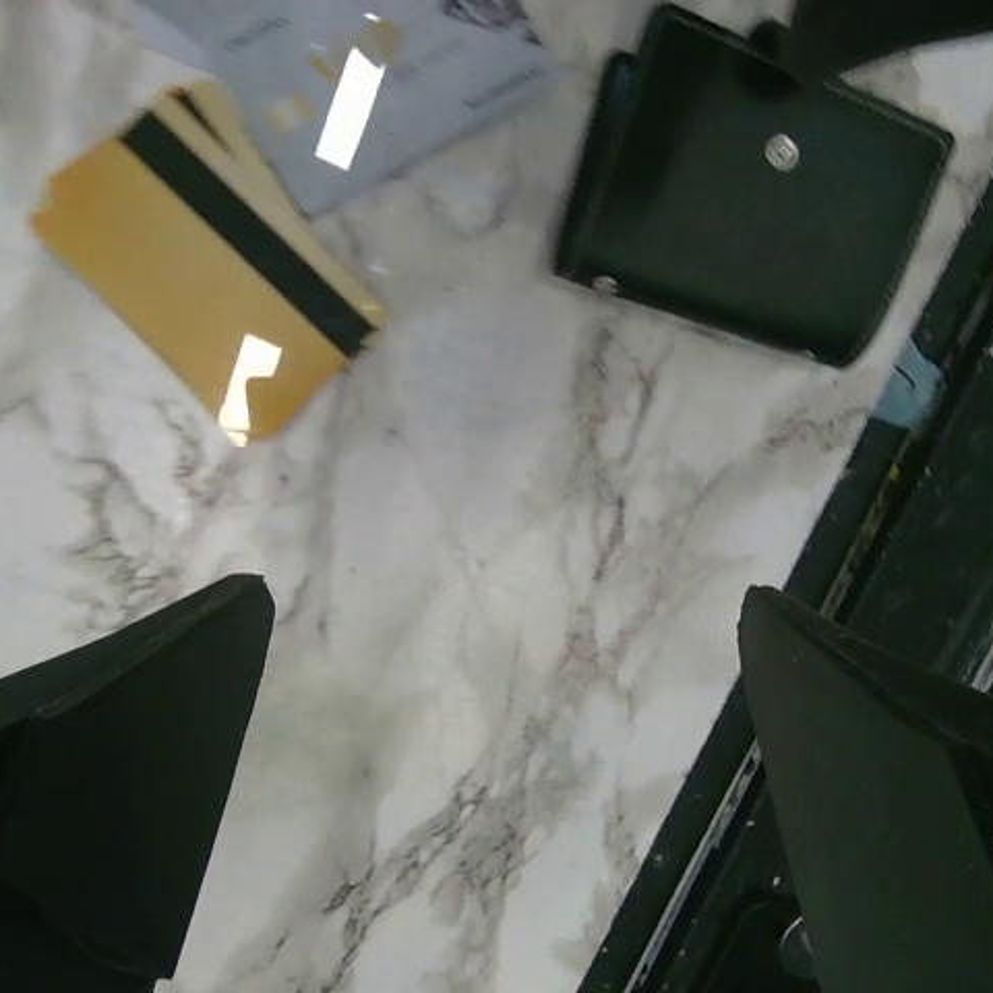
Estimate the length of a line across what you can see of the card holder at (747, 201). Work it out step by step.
True size ≈ 10.7 cm
Opposite edges: (591, 126), (917, 233)
Size in pixels = √((917 − 591)² + (233 − 126)²) = 343 px
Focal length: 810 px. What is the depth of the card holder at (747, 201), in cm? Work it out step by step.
Distance from the camera = focal length × true size / size in pixels = 810 × 10.7 / 343 = 25.3 cm
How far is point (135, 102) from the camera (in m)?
0.225
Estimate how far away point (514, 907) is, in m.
0.298
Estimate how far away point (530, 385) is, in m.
0.262
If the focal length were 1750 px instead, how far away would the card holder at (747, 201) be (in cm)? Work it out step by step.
Distance from the camera = focal length × true size / size in pixels = 1750 × 10.7 / 343 = 54.6 cm
